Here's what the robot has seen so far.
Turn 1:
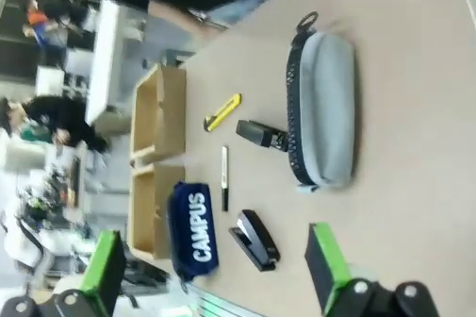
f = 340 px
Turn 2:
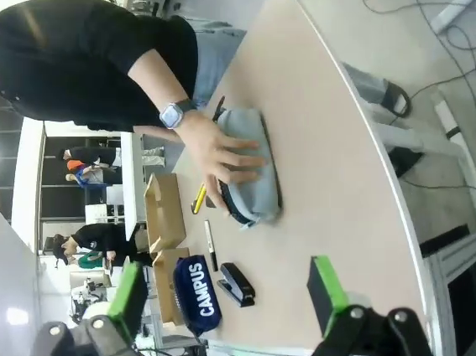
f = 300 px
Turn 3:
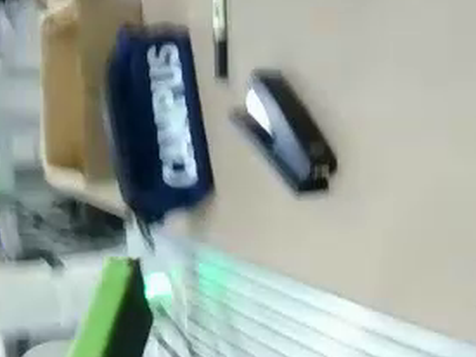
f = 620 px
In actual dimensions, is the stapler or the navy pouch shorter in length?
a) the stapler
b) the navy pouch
a
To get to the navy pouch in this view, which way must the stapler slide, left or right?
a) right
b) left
b
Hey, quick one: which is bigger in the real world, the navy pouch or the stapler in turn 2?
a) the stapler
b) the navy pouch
b
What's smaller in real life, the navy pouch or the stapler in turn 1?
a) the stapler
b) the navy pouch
a
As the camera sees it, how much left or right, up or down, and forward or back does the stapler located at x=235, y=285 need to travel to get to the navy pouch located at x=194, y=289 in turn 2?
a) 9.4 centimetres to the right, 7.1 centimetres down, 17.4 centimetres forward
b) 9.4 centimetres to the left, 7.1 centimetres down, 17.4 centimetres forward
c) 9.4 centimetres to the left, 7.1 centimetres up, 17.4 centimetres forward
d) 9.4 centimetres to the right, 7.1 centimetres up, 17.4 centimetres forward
b
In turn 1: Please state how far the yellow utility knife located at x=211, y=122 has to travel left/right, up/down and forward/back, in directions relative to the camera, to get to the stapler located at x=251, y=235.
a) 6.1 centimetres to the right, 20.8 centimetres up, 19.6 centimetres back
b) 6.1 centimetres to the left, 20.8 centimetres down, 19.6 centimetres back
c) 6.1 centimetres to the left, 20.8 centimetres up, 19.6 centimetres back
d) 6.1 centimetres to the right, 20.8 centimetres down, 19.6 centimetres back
d
